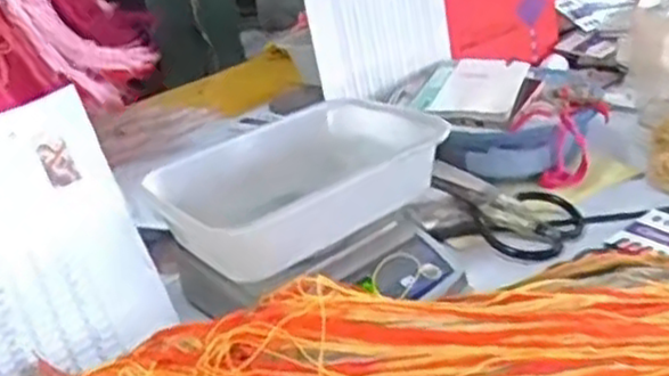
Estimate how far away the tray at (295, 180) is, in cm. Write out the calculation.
Opposite edges: (174, 239), (450, 127)
Actual size ~ 30.2 cm
Size in the image = sqrt((450 - 174)**2 + (239 - 127)**2) = 298 px
Focal length ~ 810 px
Distance = focal length * actual size / size in the image = 810 * 30.2 / 298 = 82.1 cm
